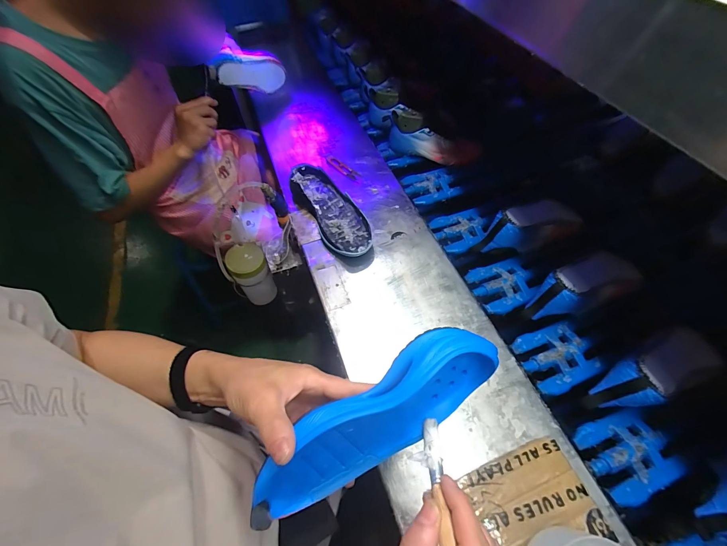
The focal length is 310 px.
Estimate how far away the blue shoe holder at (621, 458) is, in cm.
42.0
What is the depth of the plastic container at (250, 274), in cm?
67.2
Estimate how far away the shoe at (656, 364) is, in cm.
44.1
